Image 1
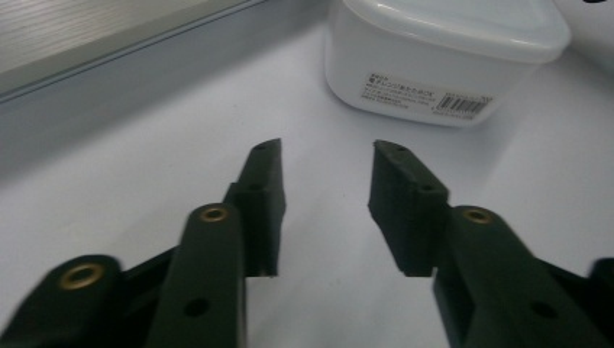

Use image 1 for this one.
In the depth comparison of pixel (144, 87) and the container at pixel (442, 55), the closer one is the container at pixel (442, 55).
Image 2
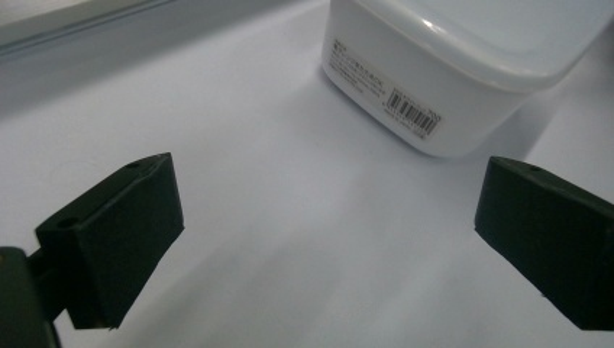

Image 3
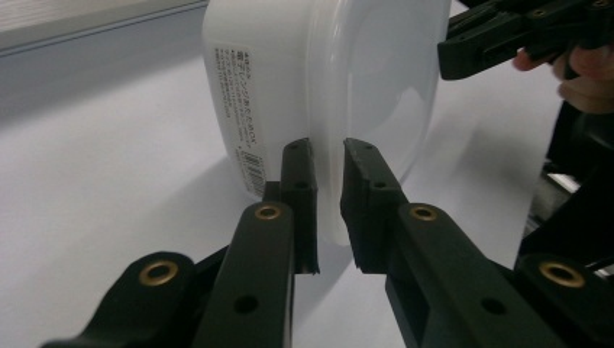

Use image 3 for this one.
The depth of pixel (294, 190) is 0.081 metres.
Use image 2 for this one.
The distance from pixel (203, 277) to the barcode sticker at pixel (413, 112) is 0.117 metres.
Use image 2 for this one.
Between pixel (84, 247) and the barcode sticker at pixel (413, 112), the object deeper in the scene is the barcode sticker at pixel (413, 112).
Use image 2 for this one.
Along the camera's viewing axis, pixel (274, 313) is 0.116 metres out.
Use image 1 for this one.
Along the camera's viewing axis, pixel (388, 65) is 0.155 metres out.
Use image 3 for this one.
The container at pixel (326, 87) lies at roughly 0.110 metres from the camera.
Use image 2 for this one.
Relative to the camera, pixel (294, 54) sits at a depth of 0.199 metres.
